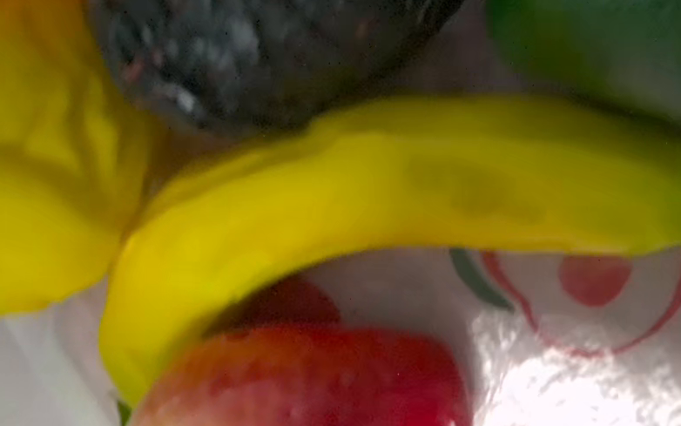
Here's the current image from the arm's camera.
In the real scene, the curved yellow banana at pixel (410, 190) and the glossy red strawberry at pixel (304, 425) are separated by 1.9 inches, point to point.
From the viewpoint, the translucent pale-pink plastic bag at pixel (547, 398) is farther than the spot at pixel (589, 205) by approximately 1.6 inches.
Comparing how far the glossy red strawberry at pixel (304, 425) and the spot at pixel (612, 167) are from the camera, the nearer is the spot at pixel (612, 167).
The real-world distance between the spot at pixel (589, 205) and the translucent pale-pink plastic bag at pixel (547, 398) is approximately 2.3 inches.
